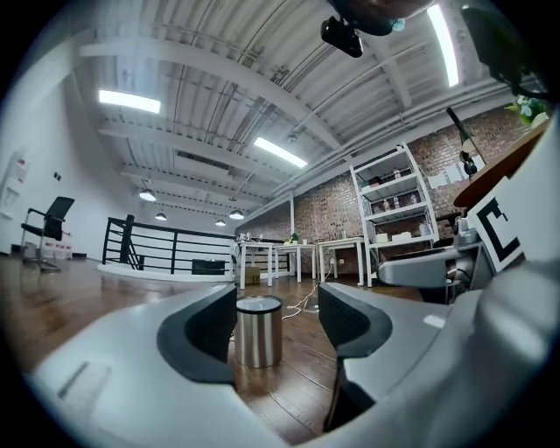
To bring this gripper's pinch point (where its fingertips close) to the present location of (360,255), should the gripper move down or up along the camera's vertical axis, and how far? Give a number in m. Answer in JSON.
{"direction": "down", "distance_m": 0.497}

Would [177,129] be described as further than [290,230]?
No

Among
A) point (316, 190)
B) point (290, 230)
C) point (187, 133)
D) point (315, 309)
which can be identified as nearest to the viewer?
point (315, 309)

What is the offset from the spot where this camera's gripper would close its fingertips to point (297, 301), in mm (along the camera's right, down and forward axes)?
(183, 838, 1182)

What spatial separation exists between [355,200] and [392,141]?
153.6 cm

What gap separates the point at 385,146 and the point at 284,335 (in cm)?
347.5

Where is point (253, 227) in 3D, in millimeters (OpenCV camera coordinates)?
(-1239, 335, 6123)

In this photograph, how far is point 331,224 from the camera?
2946 mm

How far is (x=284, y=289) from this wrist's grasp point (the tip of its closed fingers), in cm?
203.7

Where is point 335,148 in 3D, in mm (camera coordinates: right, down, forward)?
(1180, -1513, 2445)

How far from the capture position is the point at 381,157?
7.146 ft

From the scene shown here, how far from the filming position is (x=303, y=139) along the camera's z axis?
8.695ft

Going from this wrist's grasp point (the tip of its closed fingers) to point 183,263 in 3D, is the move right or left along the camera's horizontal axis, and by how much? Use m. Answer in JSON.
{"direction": "left", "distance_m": 2.087}

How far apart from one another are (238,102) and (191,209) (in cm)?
555.2

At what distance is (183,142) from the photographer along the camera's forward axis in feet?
7.203

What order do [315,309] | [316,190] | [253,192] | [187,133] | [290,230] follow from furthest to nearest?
1. [253,192]
2. [290,230]
3. [316,190]
4. [187,133]
5. [315,309]

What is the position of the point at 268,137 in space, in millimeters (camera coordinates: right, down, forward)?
(-248, -1805, 2600)

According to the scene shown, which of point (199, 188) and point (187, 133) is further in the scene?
point (199, 188)

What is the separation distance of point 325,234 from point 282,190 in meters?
2.012

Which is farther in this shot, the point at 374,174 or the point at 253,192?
the point at 253,192

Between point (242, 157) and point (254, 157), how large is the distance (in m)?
0.298

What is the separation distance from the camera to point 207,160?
9.640 feet

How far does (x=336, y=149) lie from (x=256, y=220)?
4.446 m

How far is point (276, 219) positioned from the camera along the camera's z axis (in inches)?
187.66

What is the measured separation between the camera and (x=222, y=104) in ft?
5.746

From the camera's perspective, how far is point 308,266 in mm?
3295

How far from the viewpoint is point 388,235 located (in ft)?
6.283
